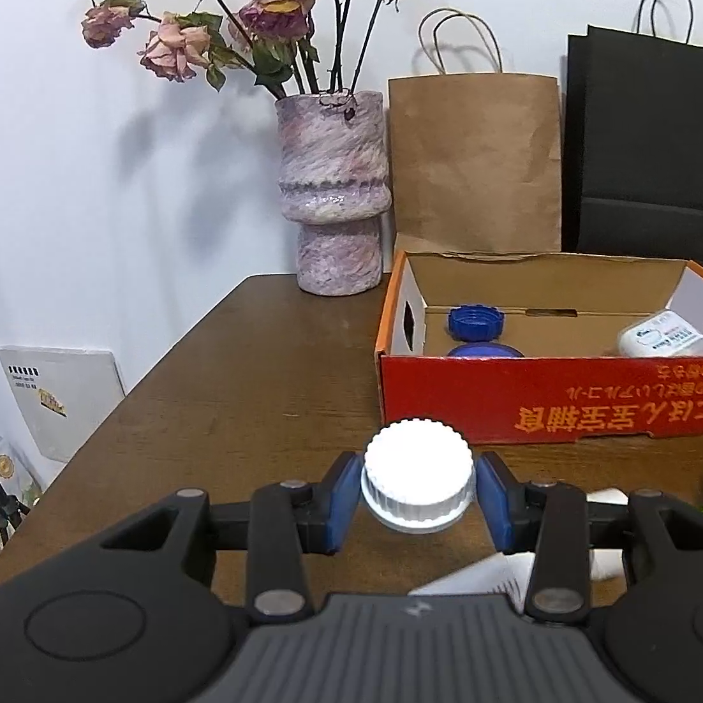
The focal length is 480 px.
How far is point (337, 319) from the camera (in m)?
0.51
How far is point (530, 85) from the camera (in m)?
0.49
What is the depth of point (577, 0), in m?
0.47
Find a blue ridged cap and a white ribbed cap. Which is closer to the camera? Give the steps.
Blue ridged cap: pixel (474, 321), depth ≈ 45.0 cm
White ribbed cap: pixel (417, 466), depth ≈ 15.0 cm
Depths: 15.0 < 45.0
Closer to the camera: white ribbed cap
